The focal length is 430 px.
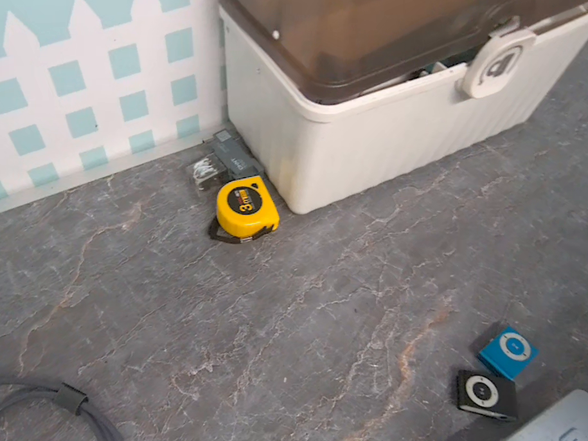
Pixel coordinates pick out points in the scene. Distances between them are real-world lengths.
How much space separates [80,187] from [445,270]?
377 millimetres

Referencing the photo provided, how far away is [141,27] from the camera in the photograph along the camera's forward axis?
0.419 metres

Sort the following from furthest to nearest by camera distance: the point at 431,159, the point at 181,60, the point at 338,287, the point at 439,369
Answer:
the point at 431,159 → the point at 181,60 → the point at 338,287 → the point at 439,369

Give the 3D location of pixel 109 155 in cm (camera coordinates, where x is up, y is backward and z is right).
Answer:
(7.3, -49.0, -22.0)

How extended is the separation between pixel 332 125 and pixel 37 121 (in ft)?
0.980

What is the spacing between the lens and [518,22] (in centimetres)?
39.4

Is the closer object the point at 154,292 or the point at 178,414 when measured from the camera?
the point at 178,414

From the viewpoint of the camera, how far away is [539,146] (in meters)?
0.558

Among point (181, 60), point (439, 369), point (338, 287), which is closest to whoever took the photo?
point (439, 369)

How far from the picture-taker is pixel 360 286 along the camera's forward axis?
416mm

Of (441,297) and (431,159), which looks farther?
(431,159)

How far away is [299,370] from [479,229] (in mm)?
234

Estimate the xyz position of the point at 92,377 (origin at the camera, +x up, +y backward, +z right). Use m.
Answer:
(-0.122, -0.326, -0.168)

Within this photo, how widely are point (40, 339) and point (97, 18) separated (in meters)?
0.280

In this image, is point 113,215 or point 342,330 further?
point 113,215

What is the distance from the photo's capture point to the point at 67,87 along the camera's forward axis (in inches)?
16.16

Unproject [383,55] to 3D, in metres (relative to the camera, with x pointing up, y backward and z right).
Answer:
(0.109, -0.344, 0.060)

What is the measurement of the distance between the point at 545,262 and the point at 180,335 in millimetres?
348

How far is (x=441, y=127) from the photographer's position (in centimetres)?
45.0

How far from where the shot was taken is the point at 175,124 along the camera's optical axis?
0.516m

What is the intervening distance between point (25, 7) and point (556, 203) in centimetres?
53.9

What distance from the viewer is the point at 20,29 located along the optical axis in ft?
1.166

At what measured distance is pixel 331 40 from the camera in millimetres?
317
